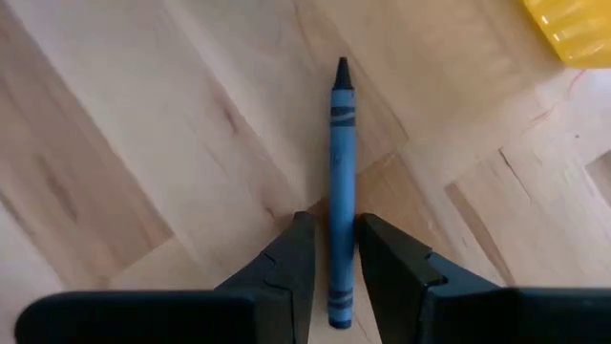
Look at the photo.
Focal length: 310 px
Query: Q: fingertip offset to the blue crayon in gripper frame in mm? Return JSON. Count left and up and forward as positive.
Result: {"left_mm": 1, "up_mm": 19, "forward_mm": 1}
